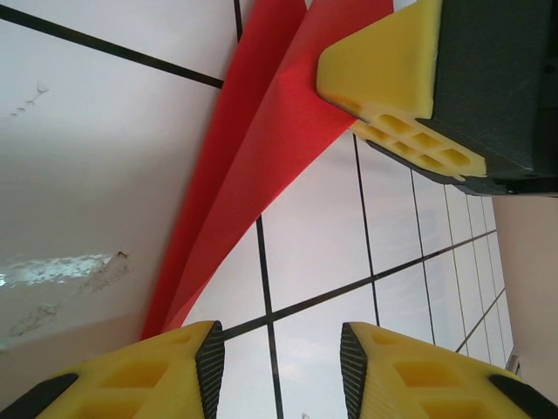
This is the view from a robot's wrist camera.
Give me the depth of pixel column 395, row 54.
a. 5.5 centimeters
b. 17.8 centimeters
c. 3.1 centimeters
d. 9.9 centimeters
d
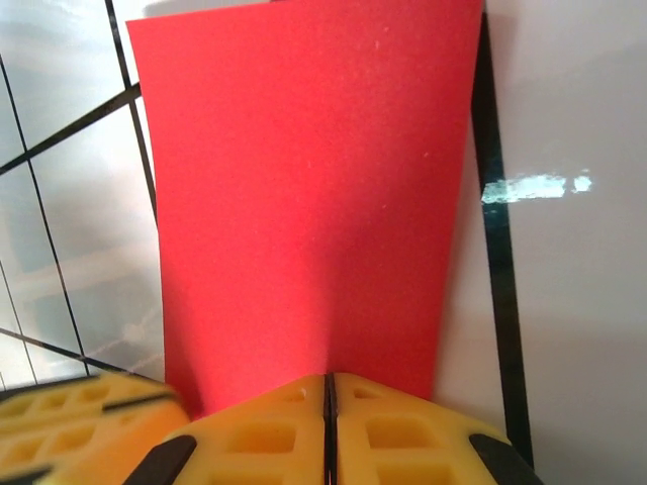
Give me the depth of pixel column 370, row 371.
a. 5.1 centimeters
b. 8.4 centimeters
b
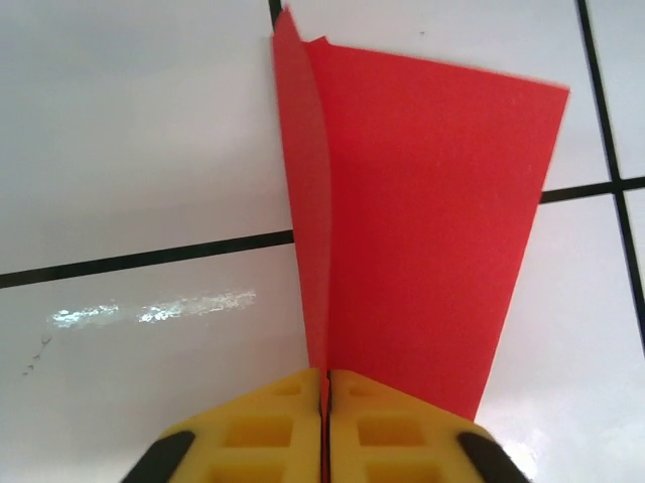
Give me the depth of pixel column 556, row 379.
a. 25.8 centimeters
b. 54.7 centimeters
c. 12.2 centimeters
c
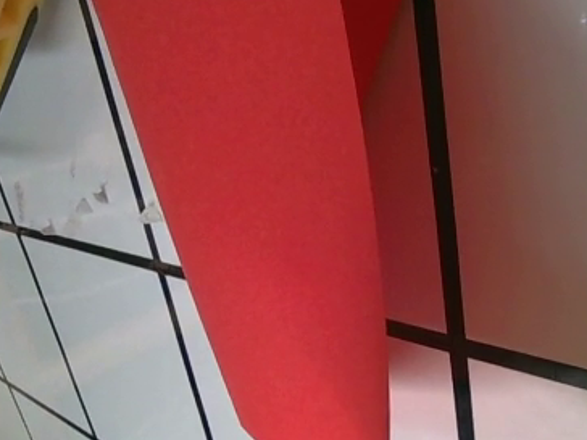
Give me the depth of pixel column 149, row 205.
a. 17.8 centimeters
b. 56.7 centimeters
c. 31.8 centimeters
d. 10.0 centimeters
a
